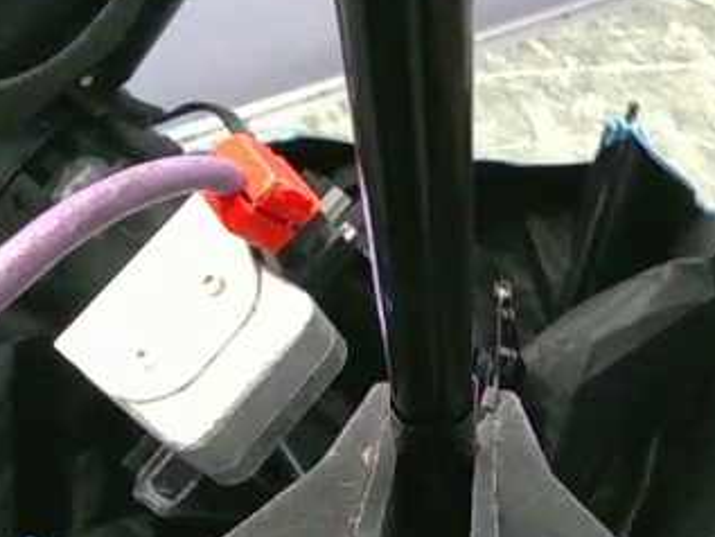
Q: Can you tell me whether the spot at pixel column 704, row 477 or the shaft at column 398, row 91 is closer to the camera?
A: The nearer one is the shaft at column 398, row 91.
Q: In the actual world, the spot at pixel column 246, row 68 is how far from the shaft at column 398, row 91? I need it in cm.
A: 68.2 cm
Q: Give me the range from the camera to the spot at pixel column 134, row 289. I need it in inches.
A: It's roughly 8.5 in from the lens.
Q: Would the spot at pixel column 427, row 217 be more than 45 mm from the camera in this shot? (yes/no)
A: Yes.
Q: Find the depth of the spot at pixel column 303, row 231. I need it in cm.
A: 21.6 cm.
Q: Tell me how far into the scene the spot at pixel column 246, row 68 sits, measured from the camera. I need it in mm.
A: Maybe 740 mm.
